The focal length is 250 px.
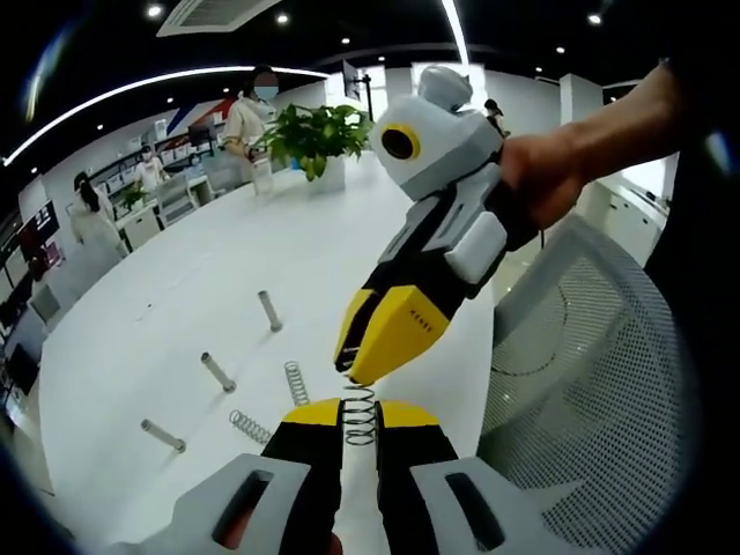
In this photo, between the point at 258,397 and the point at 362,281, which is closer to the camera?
the point at 258,397

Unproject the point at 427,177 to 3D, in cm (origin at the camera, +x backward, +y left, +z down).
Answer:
(-14.5, -4.1, -7.3)

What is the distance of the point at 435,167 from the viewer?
0.133 metres

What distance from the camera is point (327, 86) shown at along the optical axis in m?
4.400

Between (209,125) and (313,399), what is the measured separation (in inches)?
169.81

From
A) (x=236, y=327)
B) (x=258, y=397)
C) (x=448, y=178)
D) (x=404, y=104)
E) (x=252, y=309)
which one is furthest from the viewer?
(x=252, y=309)

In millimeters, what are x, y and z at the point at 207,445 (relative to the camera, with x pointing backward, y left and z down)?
(-172, 159, 160)

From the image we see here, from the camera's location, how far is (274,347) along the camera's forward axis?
0.910ft

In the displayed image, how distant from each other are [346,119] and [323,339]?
26.33 inches

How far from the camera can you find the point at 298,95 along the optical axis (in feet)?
15.331

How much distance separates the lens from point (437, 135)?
0.115 metres

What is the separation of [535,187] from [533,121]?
5656 mm

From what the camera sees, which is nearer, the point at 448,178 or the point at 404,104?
the point at 404,104

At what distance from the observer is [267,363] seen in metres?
0.259

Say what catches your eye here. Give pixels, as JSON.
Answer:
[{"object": "held spring", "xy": [361, 405]}]

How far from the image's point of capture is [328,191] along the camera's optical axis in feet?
2.567

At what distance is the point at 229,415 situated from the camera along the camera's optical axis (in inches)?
8.00

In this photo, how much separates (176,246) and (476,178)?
0.810 meters
